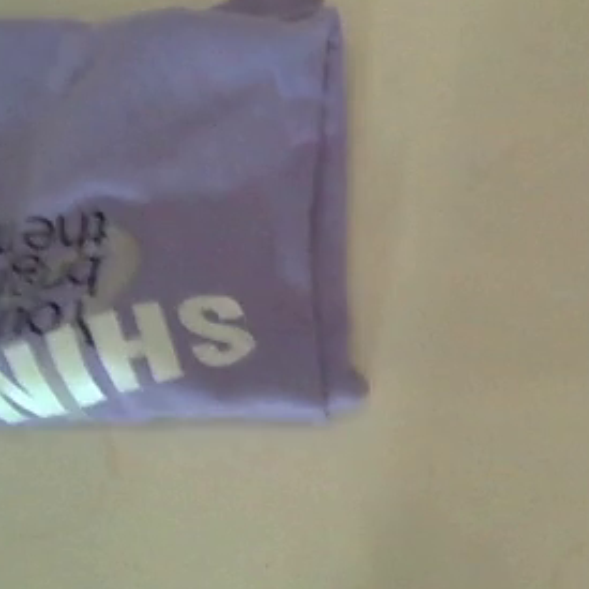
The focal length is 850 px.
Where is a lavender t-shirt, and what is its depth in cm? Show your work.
Position in the image: (41, 219)
Edges: (33, 19), (48, 420)
Apparent span = sqrt((48 - 33)^2 + (420 - 19)^2) = 401 px
True span: about 17.3 cm
Distance = focal length * true span / apparent span = 850 * 17.3 / 401 = 36.7 cm
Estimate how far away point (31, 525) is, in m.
0.333
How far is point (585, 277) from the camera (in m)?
0.358
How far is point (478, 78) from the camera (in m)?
0.387
